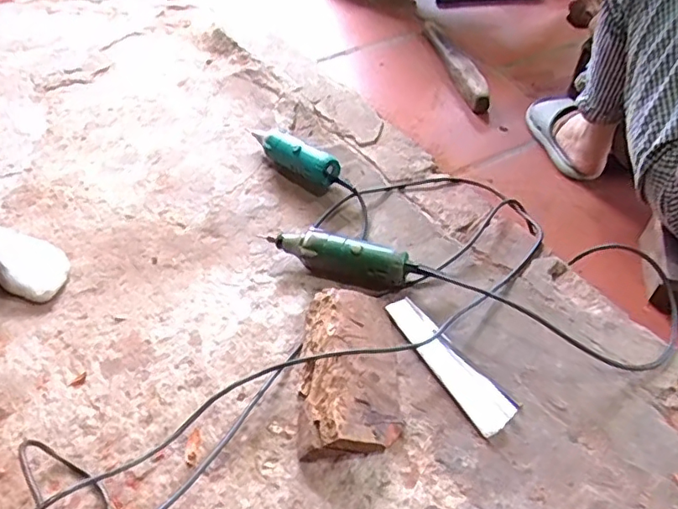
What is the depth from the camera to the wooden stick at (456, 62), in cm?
131.8
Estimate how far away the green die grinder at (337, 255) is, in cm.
80.5
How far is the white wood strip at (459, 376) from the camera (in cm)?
71.2
